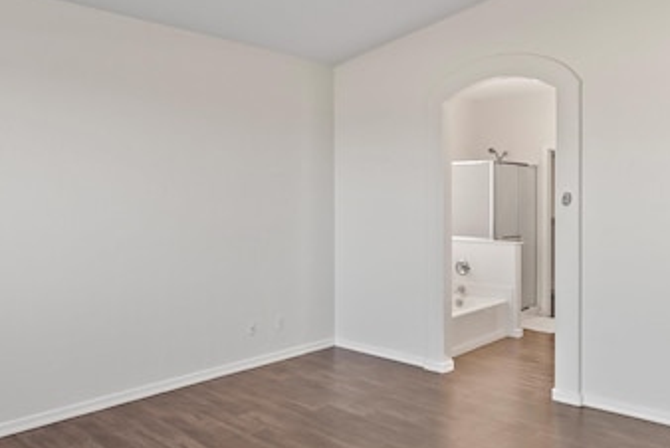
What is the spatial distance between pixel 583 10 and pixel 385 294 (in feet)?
9.55

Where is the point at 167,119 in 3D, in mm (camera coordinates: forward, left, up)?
(4573, 1373, 848)

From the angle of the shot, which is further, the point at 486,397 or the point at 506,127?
the point at 506,127

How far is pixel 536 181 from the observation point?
7.89 meters

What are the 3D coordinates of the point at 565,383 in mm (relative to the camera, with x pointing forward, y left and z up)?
(4617, -1695, -1187)

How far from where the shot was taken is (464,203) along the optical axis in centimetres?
745

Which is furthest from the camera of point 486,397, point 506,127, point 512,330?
point 506,127

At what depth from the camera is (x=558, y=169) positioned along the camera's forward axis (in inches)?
185

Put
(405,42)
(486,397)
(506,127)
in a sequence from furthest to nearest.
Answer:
(506,127) > (405,42) > (486,397)

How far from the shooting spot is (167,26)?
454 centimetres

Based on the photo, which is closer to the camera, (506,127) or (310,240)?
(310,240)

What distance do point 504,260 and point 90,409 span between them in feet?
15.2

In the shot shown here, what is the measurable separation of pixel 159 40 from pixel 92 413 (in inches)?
114

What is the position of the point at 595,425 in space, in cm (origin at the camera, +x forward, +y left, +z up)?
(418, -172, -135)

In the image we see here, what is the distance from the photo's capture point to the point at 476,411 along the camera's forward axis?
436cm

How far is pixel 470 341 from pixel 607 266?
74.2 inches

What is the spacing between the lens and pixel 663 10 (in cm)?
415

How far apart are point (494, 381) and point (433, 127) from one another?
2229 millimetres

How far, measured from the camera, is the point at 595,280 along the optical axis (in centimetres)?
452

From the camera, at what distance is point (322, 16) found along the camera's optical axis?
4806 mm

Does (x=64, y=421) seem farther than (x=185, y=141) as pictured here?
No

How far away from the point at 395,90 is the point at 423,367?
2.58 meters

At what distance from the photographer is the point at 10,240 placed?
12.0ft
